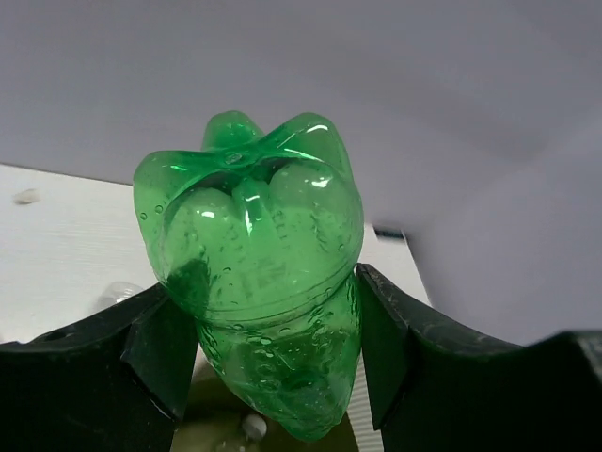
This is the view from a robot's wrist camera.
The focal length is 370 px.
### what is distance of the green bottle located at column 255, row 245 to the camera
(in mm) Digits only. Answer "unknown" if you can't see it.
94

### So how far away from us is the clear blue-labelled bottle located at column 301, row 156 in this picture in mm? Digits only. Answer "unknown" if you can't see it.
unknown

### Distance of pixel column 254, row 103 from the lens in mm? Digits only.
527

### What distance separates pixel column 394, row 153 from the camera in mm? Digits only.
697

